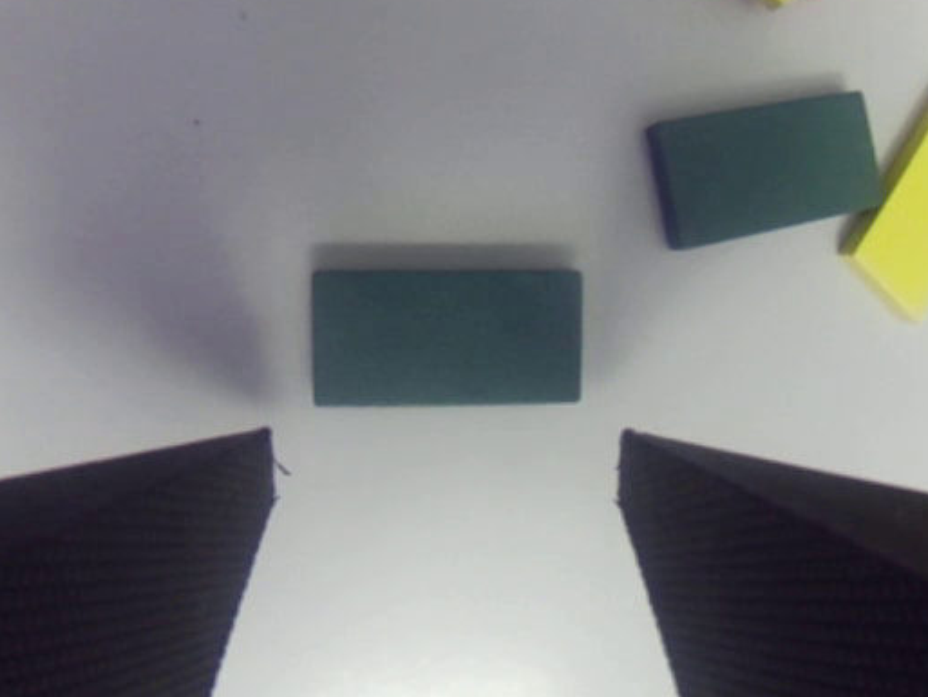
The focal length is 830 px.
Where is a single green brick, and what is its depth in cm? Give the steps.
Pixel: (447, 335)
Edge pixels: (312, 336), (581, 336)
Apparent size = 581 - 312 = 269 px
Real size ≈ 4.2 cm
Distance = focal length · real size / apparent size = 830 · 4.2 / 269 = 13.0 cm
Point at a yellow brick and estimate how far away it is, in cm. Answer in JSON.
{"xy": [927, 201], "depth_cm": 13.6}
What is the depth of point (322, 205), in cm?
13.0
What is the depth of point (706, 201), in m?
0.131
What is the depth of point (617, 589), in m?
0.135
